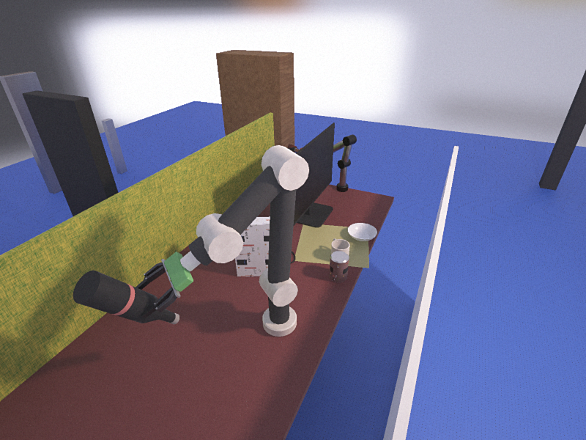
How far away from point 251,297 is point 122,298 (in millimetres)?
585

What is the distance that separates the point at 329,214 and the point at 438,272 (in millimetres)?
1245

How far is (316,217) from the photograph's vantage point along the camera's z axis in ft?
5.861

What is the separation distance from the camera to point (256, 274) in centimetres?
141.8

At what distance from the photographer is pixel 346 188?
6.651ft

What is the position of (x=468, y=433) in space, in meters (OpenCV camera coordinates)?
(0.823, 1.002, 1.615)

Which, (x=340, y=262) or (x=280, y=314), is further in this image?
(x=340, y=262)

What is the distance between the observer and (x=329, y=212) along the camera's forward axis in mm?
1828

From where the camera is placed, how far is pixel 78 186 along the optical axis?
93.77 inches

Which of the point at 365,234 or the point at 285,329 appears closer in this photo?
the point at 285,329

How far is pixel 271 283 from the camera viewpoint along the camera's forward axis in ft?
3.540

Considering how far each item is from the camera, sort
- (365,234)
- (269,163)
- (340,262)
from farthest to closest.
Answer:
(365,234) > (340,262) > (269,163)

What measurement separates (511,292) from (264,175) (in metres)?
2.272

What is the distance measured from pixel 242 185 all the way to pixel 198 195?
1.243 ft

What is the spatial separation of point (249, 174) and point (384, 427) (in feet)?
4.802

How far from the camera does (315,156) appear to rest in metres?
1.661

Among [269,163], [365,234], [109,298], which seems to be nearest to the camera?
[109,298]

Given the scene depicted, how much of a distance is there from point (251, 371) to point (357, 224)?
34.95 inches

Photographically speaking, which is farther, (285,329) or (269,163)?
(285,329)

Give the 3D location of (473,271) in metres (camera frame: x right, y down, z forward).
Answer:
(1.350, 0.386, 2.574)

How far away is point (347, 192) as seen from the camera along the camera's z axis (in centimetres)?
203.7

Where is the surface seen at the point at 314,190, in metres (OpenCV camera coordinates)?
(0.111, -0.152, 1.761)

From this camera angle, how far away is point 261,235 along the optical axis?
4.307 ft
